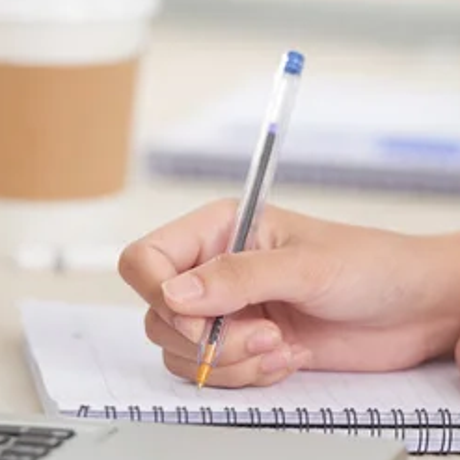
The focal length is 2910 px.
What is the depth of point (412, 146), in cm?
149.3
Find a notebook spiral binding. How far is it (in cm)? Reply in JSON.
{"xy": [362, 425], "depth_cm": 106.3}
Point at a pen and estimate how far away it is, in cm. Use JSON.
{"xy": [256, 189], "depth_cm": 110.2}
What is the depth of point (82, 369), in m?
1.11
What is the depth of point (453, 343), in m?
1.15
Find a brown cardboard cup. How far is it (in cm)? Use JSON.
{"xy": [49, 86], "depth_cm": 130.2}
